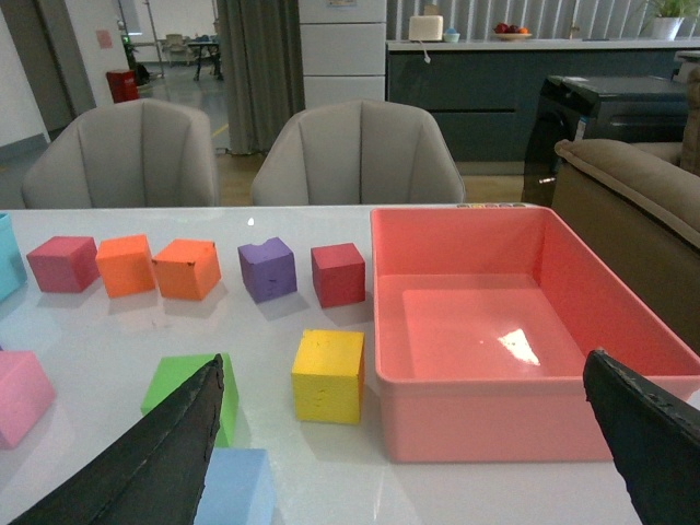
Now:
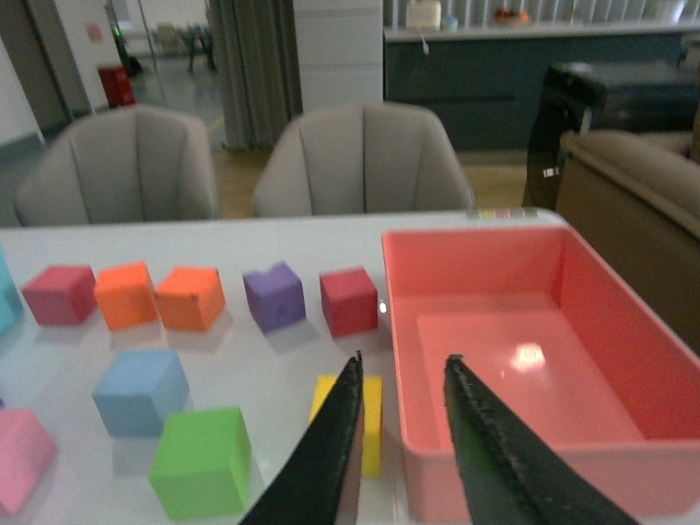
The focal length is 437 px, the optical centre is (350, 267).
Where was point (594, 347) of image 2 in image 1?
[569, 318]
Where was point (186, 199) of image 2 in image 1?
[187, 187]
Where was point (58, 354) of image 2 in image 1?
[59, 316]
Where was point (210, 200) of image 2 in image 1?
[211, 189]
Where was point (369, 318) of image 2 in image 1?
[356, 291]
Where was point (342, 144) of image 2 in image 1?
[340, 139]
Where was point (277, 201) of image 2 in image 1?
[275, 191]
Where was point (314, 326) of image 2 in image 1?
[304, 298]
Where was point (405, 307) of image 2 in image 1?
[391, 281]
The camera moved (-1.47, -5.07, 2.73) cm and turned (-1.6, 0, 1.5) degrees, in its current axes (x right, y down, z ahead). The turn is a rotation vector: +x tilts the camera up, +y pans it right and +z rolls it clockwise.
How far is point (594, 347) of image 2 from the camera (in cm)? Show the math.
Same point in image 1: (569, 318)
Lens distortion: small
Without the rotation = (569, 318) rotated by (1.6, 0, -1.5) degrees = (570, 300)
Shift in y = 300 − 347 = -47 px
Pixels from centre = 300 − 267 = 33 px
Depth = (focal length × move down − pixels from centre × move ahead) / shift = (437 × (-5.07) − 33 × 2.73) / (-47) = (-2215.59 − 90.09) / (-47) = -2305.68 / (-47) = 49.1 cm
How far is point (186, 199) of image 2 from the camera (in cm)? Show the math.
Same point in image 1: (187, 187)
Lens distortion: small
Without the rotation = (187, 187) rotated by (1.6, 0, -1.5) degrees = (184, 179)
Shift in y = 179 − 199 = -20 px
Pixels from centre = 179 − 267 = -88 px
Depth = (focal length × move down − pixels from centre × move ahead) / shift = (437 × (-5.07) − (-88) × 2.73) / (-20) = (-2215.59 − (-240.24)) / (-20) = -1975.35 / (-20) = 98.8 cm
